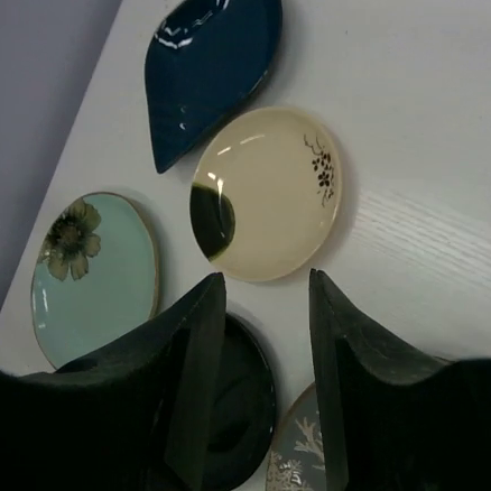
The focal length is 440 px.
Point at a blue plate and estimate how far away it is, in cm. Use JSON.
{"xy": [211, 53], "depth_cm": 42.8}
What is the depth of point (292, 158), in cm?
37.3
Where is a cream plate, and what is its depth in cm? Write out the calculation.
Position in the image: (266, 191)
Edges: (266, 108), (266, 280)
Size in the image = 280 - 108 = 172 px
Actual size ≈ 14.8 cm
Distance from the camera = focal length * actual size / size in the image = 440 * 14.8 / 172 = 37.9 cm
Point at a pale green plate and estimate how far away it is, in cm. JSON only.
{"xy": [94, 286], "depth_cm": 47.3}
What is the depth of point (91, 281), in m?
0.477
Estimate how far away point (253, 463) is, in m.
0.335
